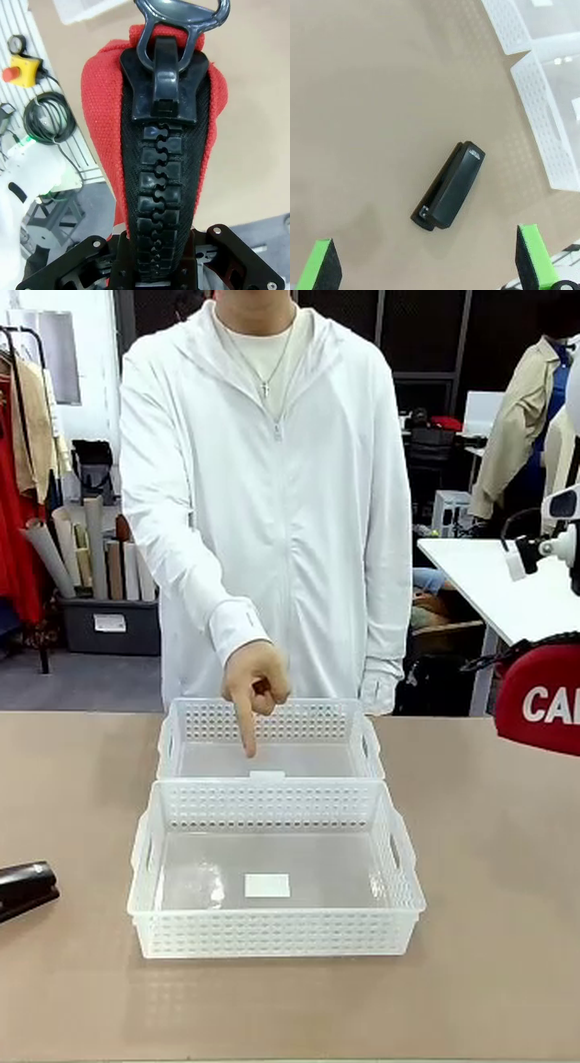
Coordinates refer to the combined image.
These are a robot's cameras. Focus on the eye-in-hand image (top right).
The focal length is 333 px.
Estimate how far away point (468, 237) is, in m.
0.422
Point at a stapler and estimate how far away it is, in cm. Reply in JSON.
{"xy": [450, 186], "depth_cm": 37.7}
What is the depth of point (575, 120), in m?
0.495
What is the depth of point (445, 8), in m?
0.463
